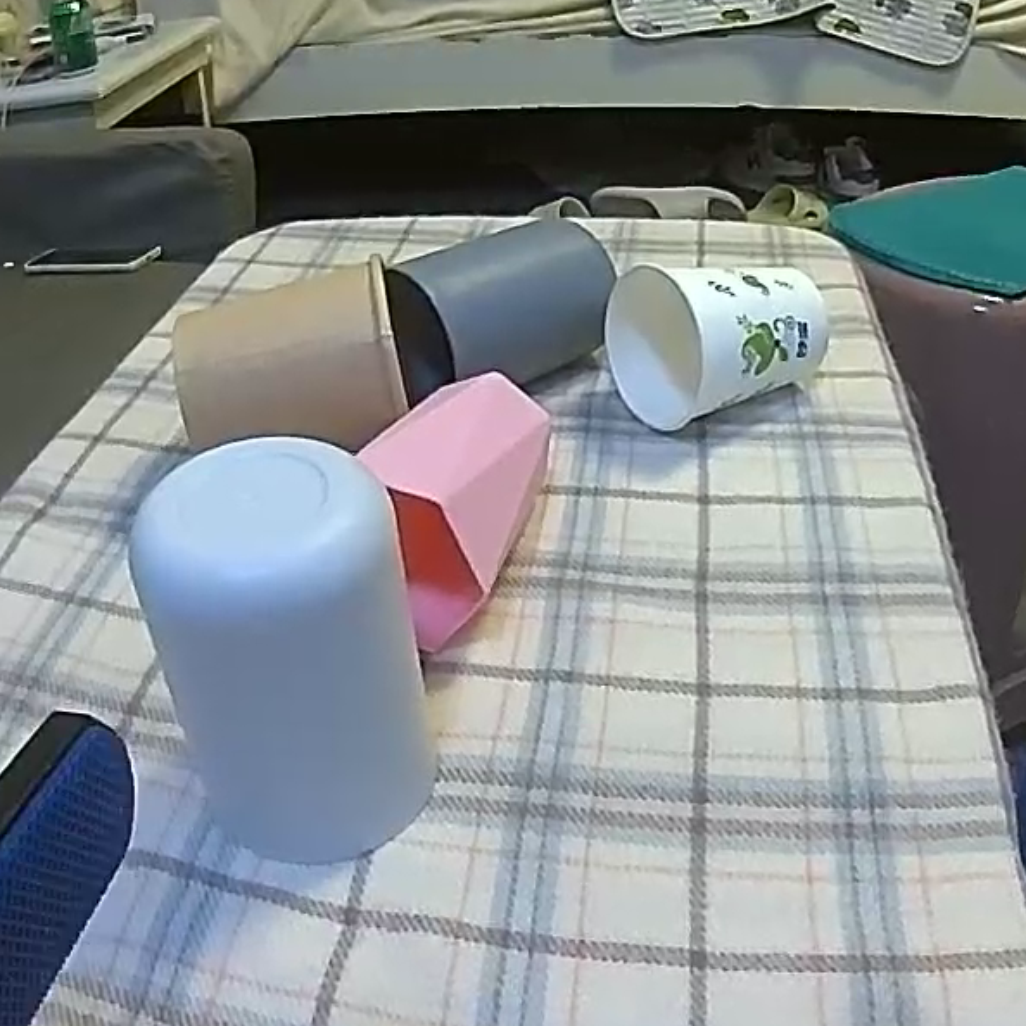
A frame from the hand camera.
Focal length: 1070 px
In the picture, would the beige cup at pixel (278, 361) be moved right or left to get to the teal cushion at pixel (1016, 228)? right
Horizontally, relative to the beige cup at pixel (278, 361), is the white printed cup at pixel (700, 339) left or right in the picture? right
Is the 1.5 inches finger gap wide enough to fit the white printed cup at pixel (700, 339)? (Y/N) N
